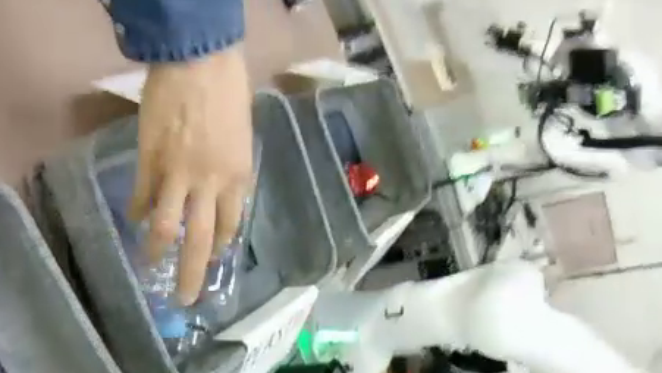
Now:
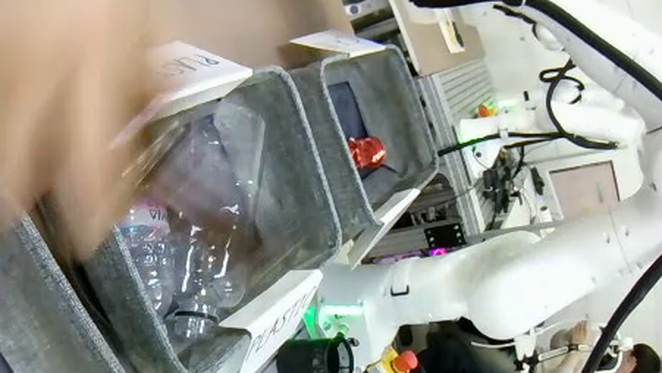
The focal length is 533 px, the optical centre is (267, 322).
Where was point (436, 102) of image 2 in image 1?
[428, 137]
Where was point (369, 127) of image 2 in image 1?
[362, 154]
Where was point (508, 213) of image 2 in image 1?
[501, 246]
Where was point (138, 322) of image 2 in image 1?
[135, 330]
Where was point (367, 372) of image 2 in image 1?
out of view
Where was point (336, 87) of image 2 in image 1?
[331, 116]
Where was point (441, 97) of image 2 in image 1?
[433, 133]
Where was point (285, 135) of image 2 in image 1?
[281, 158]
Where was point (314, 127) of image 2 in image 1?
[310, 149]
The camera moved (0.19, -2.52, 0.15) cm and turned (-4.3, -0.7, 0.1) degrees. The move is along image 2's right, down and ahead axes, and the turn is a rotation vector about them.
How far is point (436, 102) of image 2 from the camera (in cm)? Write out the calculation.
Match in image 1: (428, 137)
Lens distortion: too large to triangulate
Depth ≈ 164.1 cm
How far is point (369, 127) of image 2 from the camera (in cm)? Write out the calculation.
Match in image 1: (362, 154)
Lens distortion: too large to triangulate
Depth ≈ 84.3 cm
